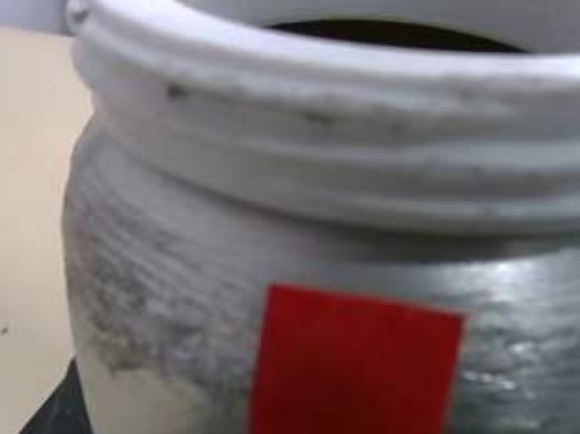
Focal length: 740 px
From the lens, the jar located at (411, 405) is about 5 cm away.
The spot at (200, 185) sits 5 cm from the camera.
The spot at (275, 308) sits 5 cm from the camera.
The spot at (81, 157) and the jar located at (411, 405) sit about 3 cm from each other.
The distance from the camera to the spot at (385, 367) comes out to 5 cm.
The range from the camera to the spot at (81, 157) is 6 cm.
